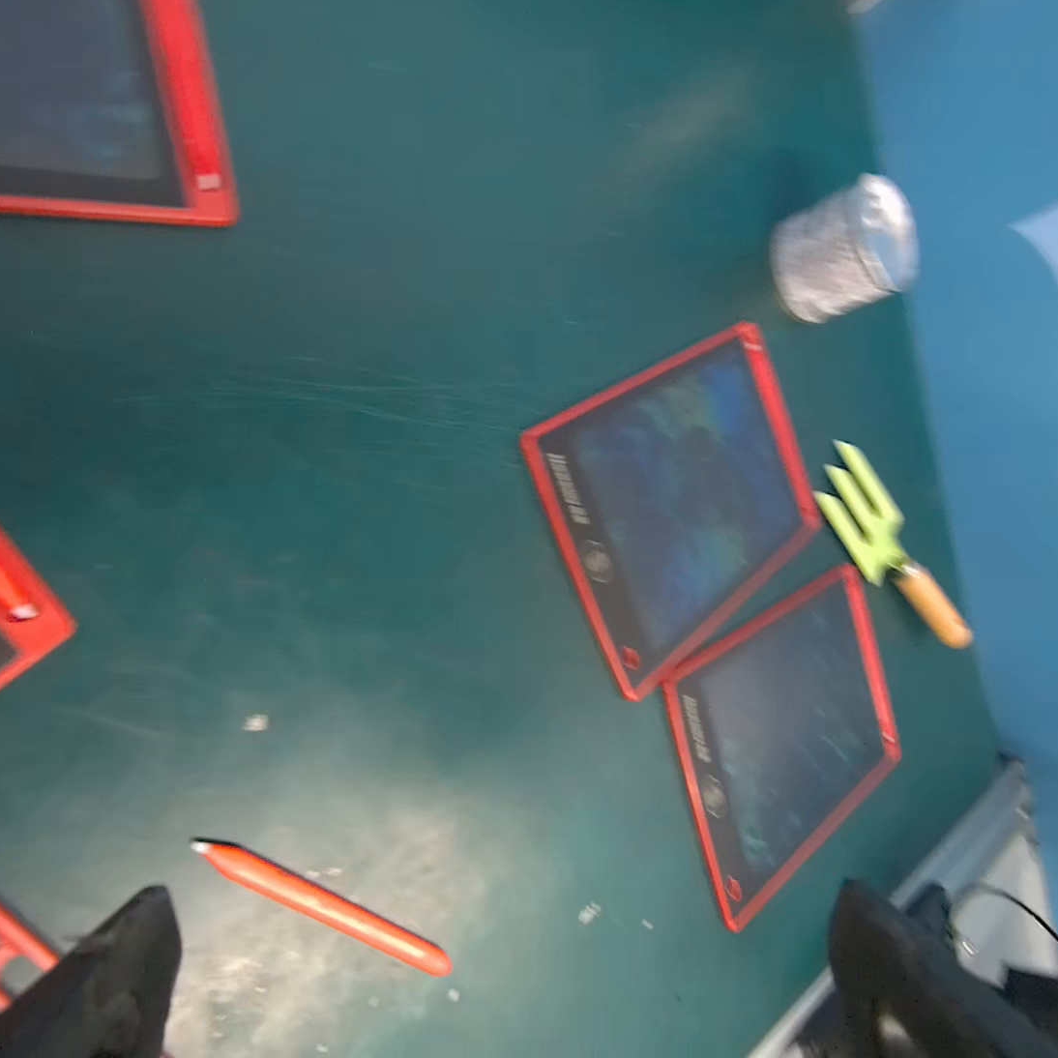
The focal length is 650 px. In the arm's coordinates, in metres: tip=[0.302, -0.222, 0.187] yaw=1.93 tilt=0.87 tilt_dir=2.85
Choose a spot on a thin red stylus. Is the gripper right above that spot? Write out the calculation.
Thin red stylus: at (228, 858)
Where the gripper would land: (227, 760)
Offset right in the image ≈ 0.003 m
Offset up in the image ≈ -0.030 m
Image right, in the arm's axes = (cos(yaw), sin(yaw)) = (cos(1.93), sin(1.93)) = (-0.352, 0.936)
Image up, in the arm's axes = (-sin(yaw), cos(yaw)) = (-0.936, -0.352)
Move = offset right * image right + offset up * image up = 0.003 * (-0.352, 0.936) + (-0.030) * (-0.936, -0.352) = (0.027, 0.013) m
Target = tip + move = (0.302, -0.222) + (0.027, 0.013) = (0.329, -0.209) m
Distance to move = sqrt(0.027^2 + 0.013^2) = 0.030 m
Lined up (within 0.02 m)? 0.030 >= 0.02, so no
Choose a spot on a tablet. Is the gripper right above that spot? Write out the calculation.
Tablet: at (666, 467)
Where the gripper would land: (227, 760)
Offset right in the image ≈ 0.227 m
Offset up in the image ≈ 0.134 m
Image right, in the arm's axes = (cos(yaw), sin(yaw)) = (cos(1.93), sin(1.93)) = (-0.352, 0.936)
Image up, in the arm's axes = (-sin(yaw), cos(yaw)) = (-0.936, -0.352)
Move = offset right * image right + offset up * image up = 0.227 * (-0.352, 0.936) + 0.134 * (-0.936, -0.352) = (-0.205, 0.165) m
Target = tip + move = (0.302, -0.222) + (-0.205, 0.165) = (0.097, -0.057) m
Distance to move = sqrt((-0.205)^2 + 0.165^2) = 0.263 m
Lined up (within 0.02 m)? 0.263 >= 0.02, so no
